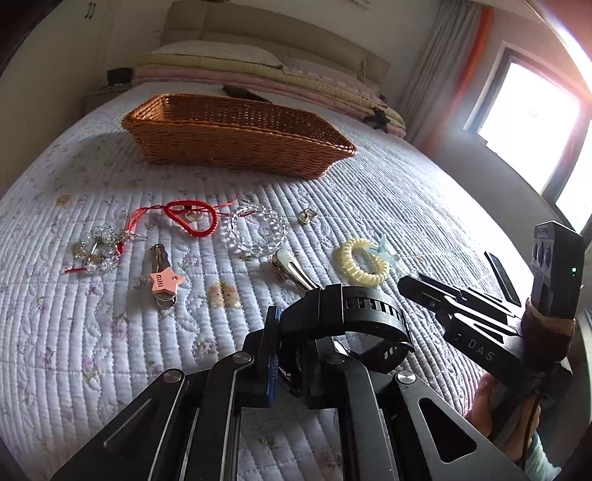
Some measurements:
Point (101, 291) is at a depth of eleven centimetres.
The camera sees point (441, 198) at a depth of fifty-five centimetres.
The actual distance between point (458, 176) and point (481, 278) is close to one hundred eighty-three centimetres.
